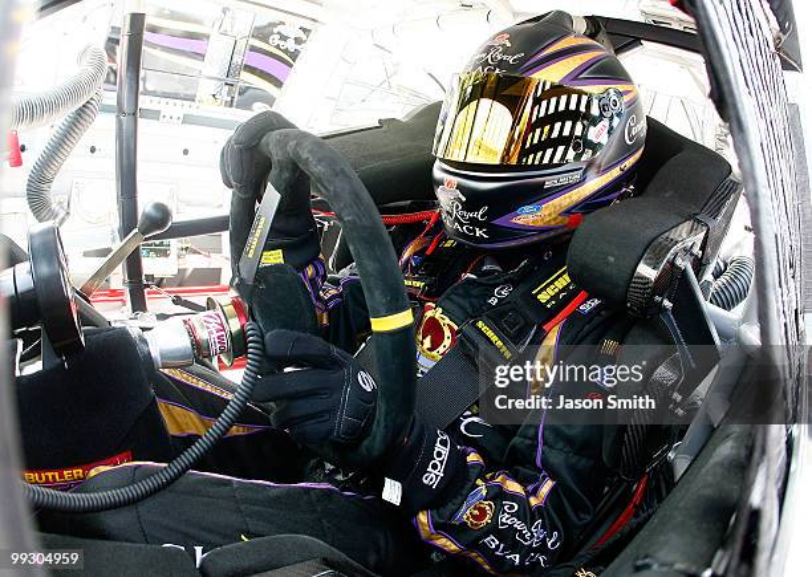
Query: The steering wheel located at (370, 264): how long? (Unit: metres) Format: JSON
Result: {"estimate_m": 0.33}
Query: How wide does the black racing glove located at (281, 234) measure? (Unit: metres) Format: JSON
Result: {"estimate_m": 0.10}
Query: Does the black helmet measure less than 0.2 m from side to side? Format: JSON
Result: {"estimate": false}
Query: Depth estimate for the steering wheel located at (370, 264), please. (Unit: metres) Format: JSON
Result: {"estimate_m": 1.17}
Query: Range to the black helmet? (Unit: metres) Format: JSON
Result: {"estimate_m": 1.56}
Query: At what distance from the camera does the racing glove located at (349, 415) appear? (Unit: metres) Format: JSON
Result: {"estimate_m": 1.26}
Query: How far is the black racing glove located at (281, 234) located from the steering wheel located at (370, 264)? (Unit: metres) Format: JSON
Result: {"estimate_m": 0.39}
